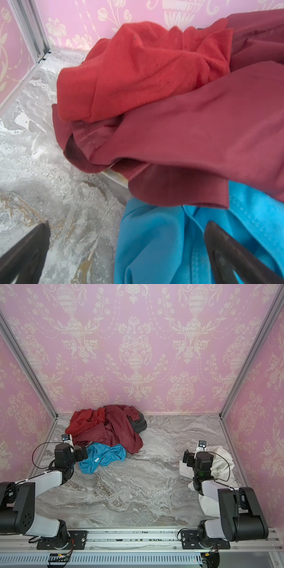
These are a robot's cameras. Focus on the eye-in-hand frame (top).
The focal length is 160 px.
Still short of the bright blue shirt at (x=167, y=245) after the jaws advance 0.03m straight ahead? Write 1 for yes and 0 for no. 0
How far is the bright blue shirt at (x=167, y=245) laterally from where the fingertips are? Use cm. right 3
